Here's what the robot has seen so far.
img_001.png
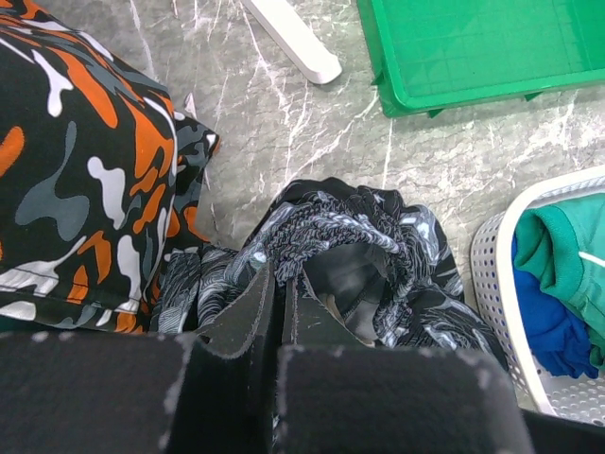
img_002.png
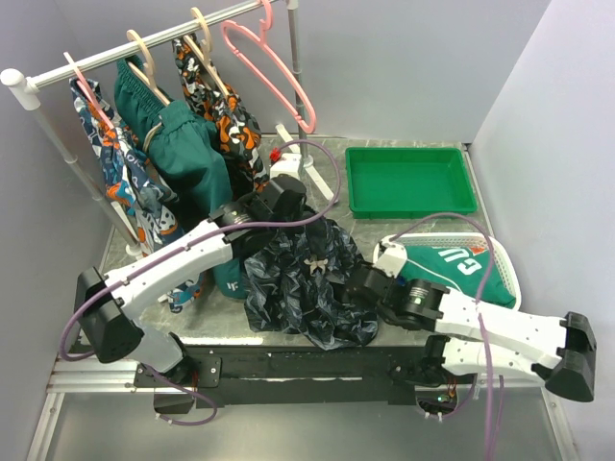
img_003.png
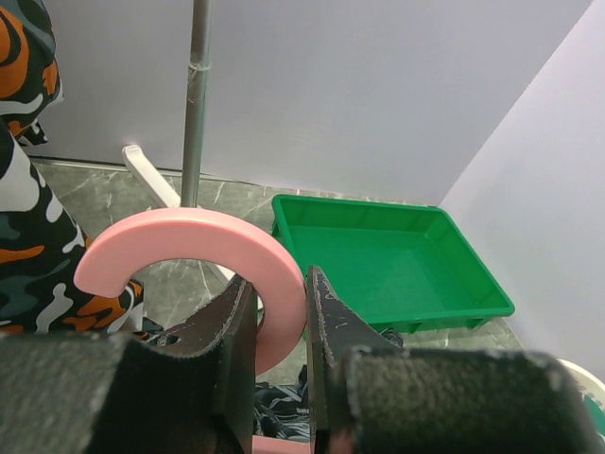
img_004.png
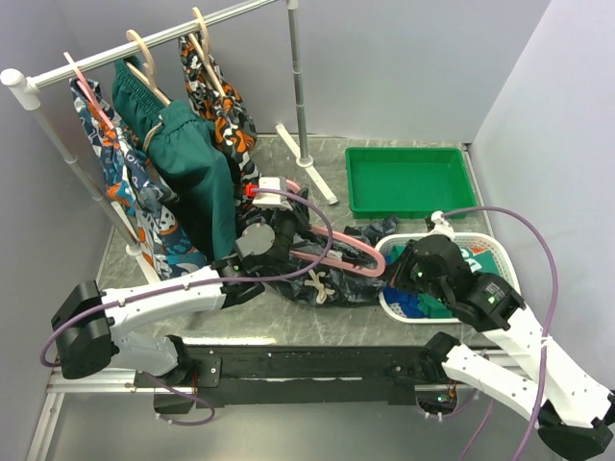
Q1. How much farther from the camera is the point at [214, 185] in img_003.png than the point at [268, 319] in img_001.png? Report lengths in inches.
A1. 23.1 inches.

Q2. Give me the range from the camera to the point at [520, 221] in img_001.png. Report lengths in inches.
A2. 14.3 inches.

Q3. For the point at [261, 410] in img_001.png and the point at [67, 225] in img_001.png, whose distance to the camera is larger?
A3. The point at [67, 225] in img_001.png.

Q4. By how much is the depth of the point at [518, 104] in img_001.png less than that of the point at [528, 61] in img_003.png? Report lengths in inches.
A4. 8.7 inches.

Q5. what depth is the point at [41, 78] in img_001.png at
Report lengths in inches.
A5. 4.3 inches.

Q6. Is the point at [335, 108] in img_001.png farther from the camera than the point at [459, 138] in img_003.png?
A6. No.

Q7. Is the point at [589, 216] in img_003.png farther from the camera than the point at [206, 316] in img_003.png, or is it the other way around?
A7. The point at [589, 216] in img_003.png.

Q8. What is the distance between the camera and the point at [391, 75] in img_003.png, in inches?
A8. 24.8 inches.

